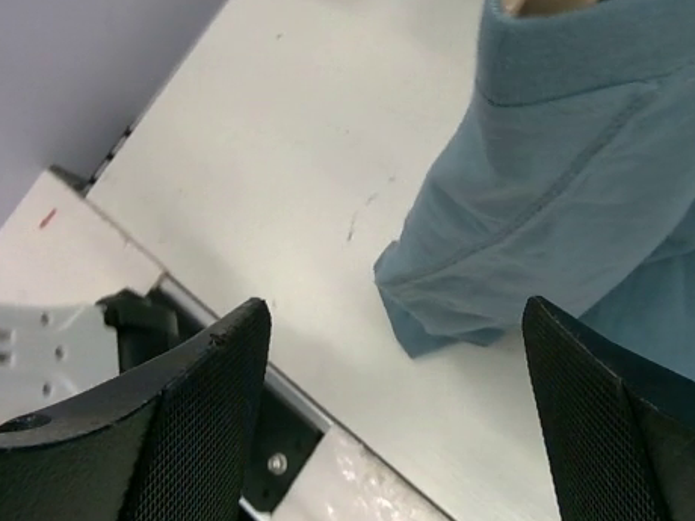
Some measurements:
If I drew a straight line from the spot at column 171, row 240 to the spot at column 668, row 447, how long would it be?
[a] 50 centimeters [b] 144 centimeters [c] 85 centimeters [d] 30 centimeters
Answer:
[a] 50 centimeters
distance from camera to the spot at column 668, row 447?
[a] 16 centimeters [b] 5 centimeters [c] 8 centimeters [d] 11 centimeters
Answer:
[c] 8 centimeters
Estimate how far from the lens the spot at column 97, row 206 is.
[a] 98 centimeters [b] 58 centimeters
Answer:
[b] 58 centimeters
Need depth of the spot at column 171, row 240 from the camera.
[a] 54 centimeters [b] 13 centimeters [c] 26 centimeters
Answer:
[a] 54 centimeters
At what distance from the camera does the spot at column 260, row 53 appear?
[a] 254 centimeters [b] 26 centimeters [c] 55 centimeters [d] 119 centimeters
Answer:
[c] 55 centimeters
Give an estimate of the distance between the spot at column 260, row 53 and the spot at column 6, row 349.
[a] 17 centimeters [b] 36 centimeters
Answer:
[b] 36 centimeters
